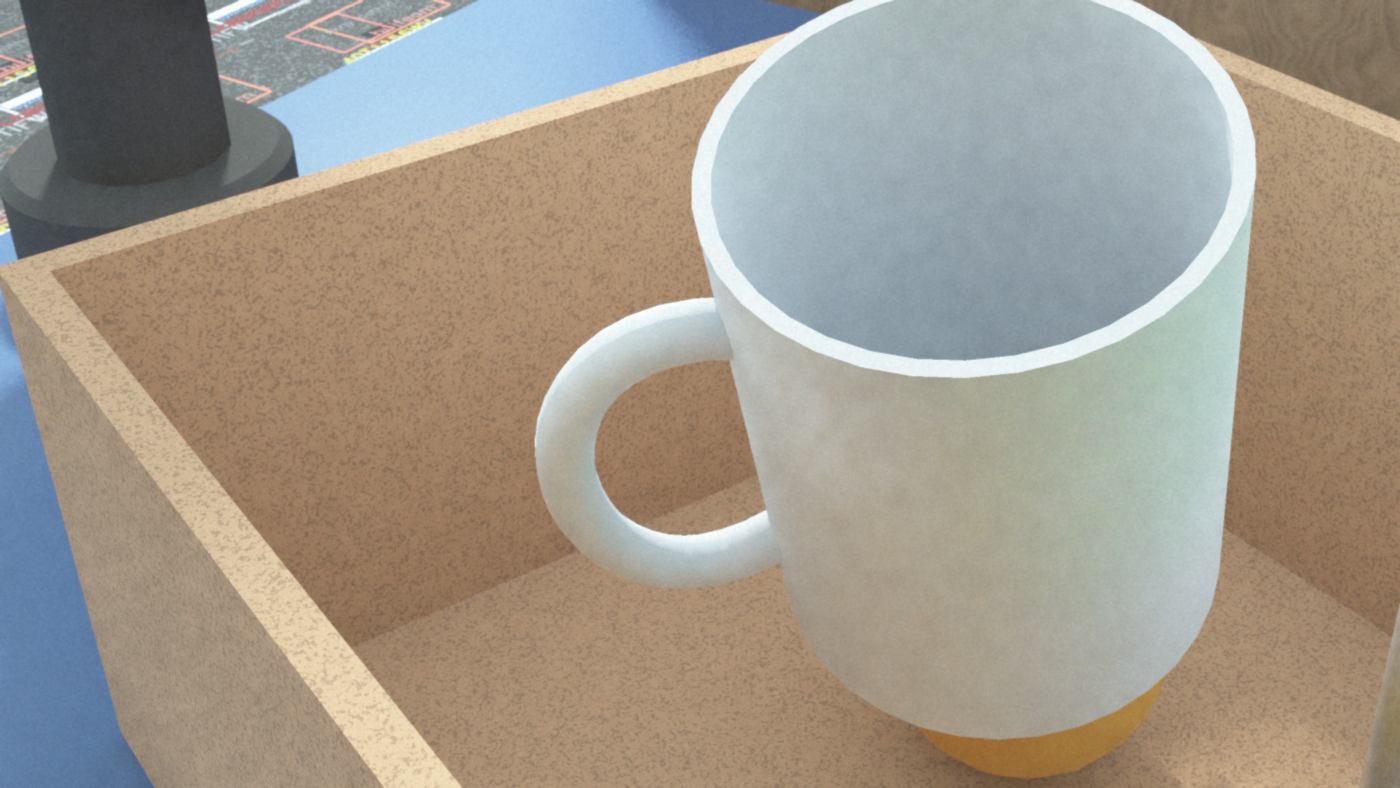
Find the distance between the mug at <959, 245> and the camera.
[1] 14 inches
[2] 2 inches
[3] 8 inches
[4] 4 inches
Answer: 1
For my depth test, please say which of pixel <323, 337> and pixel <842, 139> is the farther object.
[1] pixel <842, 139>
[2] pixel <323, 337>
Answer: 2
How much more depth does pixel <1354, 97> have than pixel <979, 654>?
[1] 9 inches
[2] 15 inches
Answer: 2
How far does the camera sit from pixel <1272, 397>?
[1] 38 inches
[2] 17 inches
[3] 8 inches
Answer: 2
